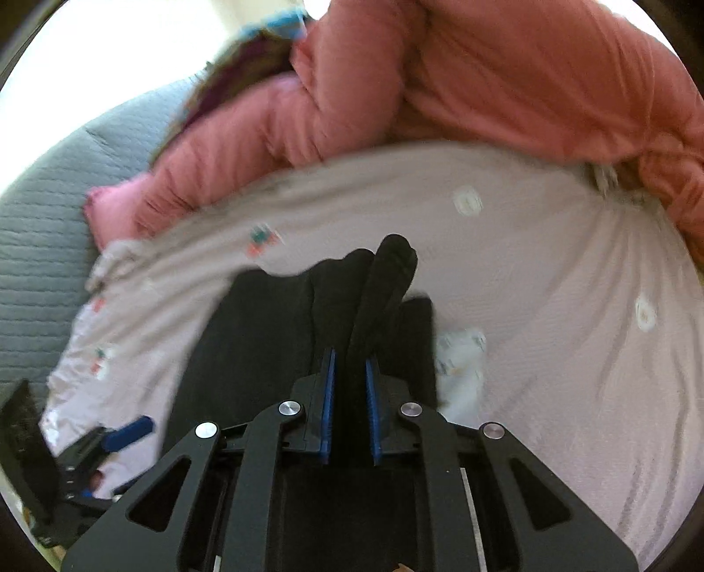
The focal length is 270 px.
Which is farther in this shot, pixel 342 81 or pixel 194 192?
pixel 194 192

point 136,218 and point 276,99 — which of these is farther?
point 136,218

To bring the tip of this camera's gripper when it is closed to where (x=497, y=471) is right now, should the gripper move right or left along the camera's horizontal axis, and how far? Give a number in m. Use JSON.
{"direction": "right", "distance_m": 0.032}

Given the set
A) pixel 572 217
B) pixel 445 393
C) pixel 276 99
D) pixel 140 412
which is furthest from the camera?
pixel 276 99

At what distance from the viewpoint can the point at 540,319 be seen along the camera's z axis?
0.177 metres

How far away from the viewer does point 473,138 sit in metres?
0.320

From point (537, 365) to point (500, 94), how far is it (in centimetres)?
32.2

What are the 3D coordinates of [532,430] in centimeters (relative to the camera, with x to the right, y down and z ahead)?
(12.3, 9.5, 13.2)

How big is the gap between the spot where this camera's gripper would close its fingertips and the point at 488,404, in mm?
110

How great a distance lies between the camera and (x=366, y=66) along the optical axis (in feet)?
0.852

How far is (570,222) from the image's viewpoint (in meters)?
0.218

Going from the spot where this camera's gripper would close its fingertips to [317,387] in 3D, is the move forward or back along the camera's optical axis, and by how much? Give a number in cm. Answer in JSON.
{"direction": "back", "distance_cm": 4.4}

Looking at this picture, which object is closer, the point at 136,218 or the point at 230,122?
the point at 230,122

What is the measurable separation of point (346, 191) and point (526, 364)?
0.318 meters

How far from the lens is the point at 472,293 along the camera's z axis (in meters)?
0.217

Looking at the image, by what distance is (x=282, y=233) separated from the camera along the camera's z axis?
370 mm

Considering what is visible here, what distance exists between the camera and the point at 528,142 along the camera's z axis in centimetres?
26.6

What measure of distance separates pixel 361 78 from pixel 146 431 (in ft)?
1.502

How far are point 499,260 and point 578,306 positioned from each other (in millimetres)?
88

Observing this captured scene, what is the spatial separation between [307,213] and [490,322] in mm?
291

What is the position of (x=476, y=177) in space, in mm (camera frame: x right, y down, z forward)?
(163, -145, 299)

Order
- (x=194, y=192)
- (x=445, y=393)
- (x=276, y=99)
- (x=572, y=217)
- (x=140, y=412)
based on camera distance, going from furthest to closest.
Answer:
(x=194, y=192), (x=276, y=99), (x=140, y=412), (x=572, y=217), (x=445, y=393)

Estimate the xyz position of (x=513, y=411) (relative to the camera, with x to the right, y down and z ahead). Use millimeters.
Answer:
(113, 84, 148)

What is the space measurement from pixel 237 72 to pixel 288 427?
1.928 ft

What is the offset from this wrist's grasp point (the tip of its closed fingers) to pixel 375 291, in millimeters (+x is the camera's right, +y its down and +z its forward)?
(11, -35, -1)

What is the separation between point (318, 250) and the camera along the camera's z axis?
31.6cm

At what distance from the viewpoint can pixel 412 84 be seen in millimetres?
332
